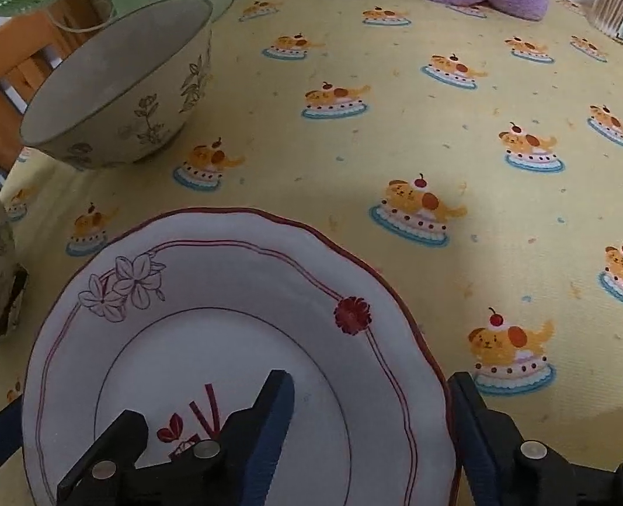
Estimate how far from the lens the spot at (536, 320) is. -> 4.9 inches.
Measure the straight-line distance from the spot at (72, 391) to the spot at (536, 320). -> 7.9 inches.
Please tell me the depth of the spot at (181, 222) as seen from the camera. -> 5.2 inches.
